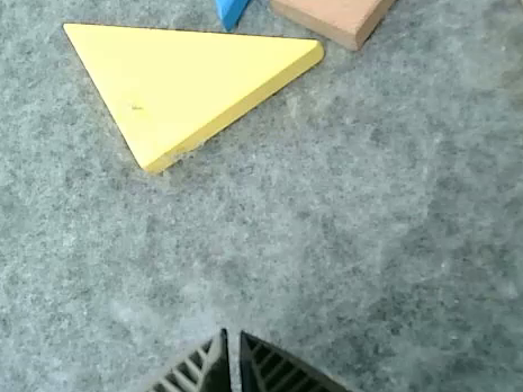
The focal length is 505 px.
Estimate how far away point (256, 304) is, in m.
0.15
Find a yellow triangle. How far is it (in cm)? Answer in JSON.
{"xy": [184, 82], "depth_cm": 15.7}
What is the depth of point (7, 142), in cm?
17.8
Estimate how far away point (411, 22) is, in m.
0.15
